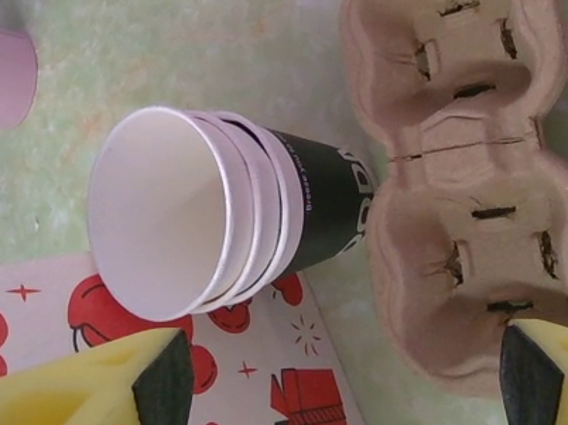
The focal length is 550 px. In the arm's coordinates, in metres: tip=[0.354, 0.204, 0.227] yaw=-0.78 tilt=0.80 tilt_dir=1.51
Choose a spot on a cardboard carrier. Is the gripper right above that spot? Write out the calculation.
Cardboard carrier: at (481, 148)
Spot straight below the gripper: (562, 263)
Error right in the image: about -0.028 m
Error up in the image: about 0.048 m
Image right, in the arm's axes = (cos(yaw), sin(yaw)) = (cos(-0.78), sin(-0.78)) = (0.711, -0.703)
Image up, in the arm's axes = (-sin(yaw), cos(yaw)) = (0.703, 0.711)
Move = error right * image right + error up * image up = -0.028 * (0.711, -0.703) + 0.048 * (0.703, 0.711) = (0.014, 0.054) m
Target = tip + move = (0.354, 0.204) + (0.014, 0.054) = (0.368, 0.258) m
Distance to move = sqrt(0.014^2 + 0.054^2) = 0.056 m
Lined up (within 0.02 m)? 0.056 >= 0.02, so no
